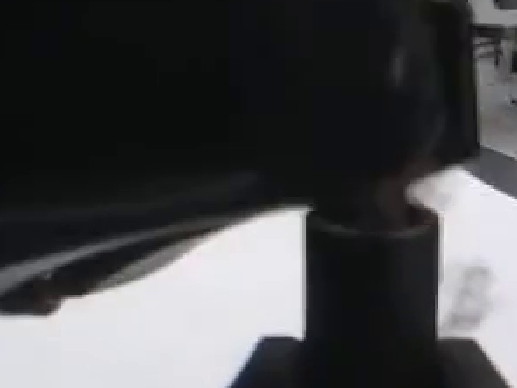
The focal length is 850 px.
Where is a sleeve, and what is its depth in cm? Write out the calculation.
Pixel: (369, 331)
Opposite edges: (301, 347), (437, 347)
Size in pixels = 437 - 301 = 136 px
Real size ~ 1.8 cm
Distance = focal length * real size / size in pixels = 850 * 1.8 / 136 = 11.2 cm
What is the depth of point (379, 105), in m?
0.09
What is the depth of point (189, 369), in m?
0.52
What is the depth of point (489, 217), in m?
0.72
